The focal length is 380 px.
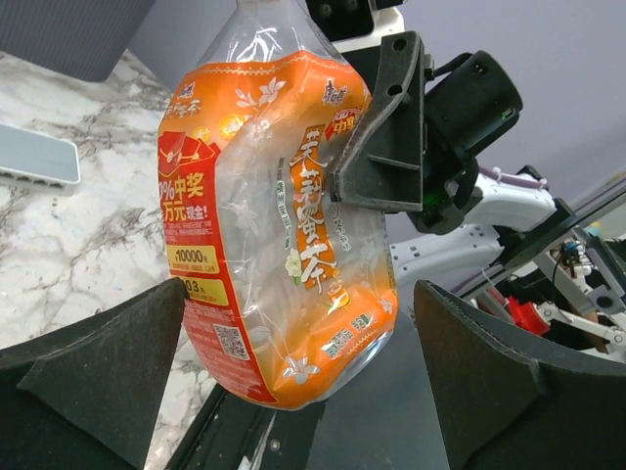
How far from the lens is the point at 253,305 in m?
0.141

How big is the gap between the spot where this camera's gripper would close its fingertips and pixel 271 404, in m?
0.048

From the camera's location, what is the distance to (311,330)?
166mm

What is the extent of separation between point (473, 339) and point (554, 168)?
0.710 m

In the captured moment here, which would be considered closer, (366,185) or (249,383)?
(249,383)

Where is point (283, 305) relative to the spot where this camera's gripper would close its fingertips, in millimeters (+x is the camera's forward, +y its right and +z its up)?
(4, -6, -7)

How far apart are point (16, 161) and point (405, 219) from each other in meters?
0.630

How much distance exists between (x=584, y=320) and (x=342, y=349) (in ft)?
3.954

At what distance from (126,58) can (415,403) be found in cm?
80.5

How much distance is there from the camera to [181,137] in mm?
138

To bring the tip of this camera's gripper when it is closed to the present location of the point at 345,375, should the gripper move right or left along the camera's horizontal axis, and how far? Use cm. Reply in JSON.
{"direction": "right", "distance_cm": 2.0}

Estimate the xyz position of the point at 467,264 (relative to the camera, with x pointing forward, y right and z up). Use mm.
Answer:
(530, 209, -35)

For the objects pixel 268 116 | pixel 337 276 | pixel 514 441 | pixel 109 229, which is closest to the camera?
pixel 514 441

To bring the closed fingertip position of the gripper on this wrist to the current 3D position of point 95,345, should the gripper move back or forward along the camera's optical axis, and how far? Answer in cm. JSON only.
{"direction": "back", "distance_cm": 6.1}

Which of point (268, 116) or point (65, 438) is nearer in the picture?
point (65, 438)

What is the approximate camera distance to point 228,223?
0.134 metres

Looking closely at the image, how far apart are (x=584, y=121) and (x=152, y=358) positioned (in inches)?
29.57

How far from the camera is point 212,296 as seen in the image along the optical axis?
0.459 feet

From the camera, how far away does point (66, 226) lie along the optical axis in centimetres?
40.9

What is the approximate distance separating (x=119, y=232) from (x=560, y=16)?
0.707 m

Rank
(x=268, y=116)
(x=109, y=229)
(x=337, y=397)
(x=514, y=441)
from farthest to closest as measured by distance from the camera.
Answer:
(x=337, y=397)
(x=109, y=229)
(x=268, y=116)
(x=514, y=441)

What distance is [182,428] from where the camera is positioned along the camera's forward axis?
36.5 cm

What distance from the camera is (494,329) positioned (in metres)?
0.094

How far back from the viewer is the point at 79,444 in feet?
0.273

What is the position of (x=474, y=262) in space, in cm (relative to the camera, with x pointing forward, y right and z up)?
(53.3, 22.1, -3.2)

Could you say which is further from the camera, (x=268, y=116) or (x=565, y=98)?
(x=565, y=98)

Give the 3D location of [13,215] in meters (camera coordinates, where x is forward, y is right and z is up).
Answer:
(0.377, -0.302, 0.024)
